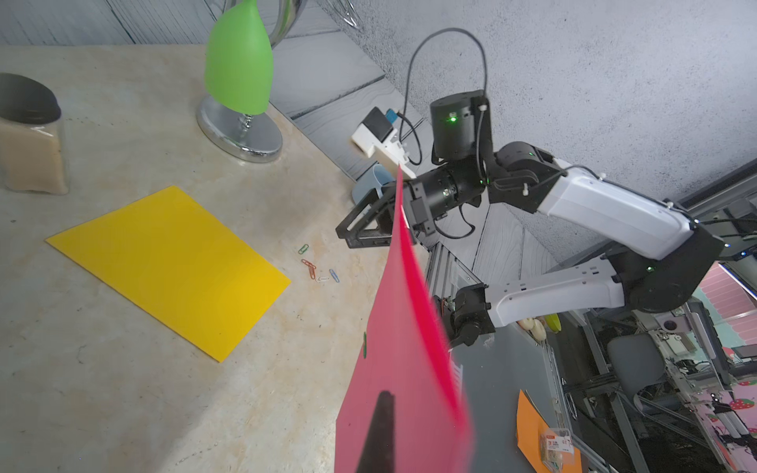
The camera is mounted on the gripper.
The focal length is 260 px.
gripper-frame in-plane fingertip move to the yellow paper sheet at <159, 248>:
left: 28.5cm, down: 5.8cm
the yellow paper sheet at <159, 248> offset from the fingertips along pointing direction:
23.2cm
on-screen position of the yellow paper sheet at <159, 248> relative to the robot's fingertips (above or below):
above
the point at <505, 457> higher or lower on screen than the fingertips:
lower
